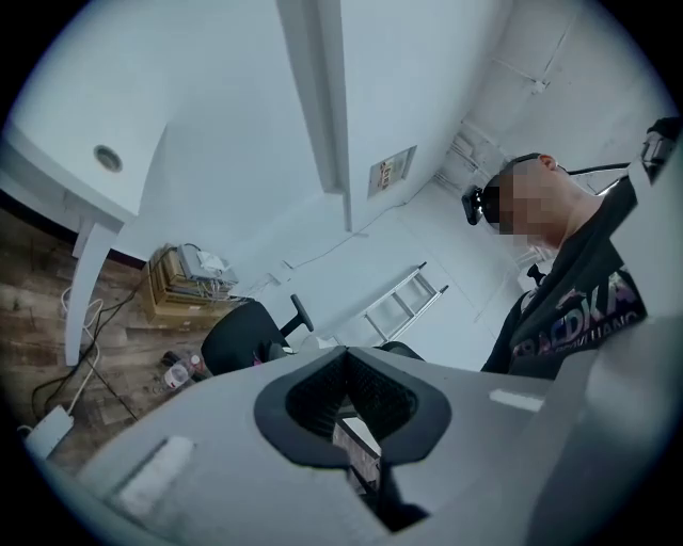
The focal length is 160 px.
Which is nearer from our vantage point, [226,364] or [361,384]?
[361,384]

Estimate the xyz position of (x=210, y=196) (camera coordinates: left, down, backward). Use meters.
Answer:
(0.690, -0.377, -0.663)

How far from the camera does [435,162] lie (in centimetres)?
163.8

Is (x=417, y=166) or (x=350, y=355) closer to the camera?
(x=350, y=355)

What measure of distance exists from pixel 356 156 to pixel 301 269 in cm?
125.6

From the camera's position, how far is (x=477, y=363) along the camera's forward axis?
149.6cm

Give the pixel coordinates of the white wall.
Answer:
[428, 85]

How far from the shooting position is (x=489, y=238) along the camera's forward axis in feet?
6.048

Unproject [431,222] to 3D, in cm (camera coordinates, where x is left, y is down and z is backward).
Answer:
(-115.8, -61.0, -192.6)

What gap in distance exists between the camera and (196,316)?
0.779 meters

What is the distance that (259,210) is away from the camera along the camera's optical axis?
96.8 centimetres

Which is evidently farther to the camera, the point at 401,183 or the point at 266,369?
the point at 401,183

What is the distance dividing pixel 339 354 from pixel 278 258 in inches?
60.90

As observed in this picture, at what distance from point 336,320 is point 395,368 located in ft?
5.452

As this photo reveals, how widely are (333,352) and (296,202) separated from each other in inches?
47.62

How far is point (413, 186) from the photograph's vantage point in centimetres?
179.4

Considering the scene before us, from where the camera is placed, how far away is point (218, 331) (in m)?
0.450

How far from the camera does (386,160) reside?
3.796ft
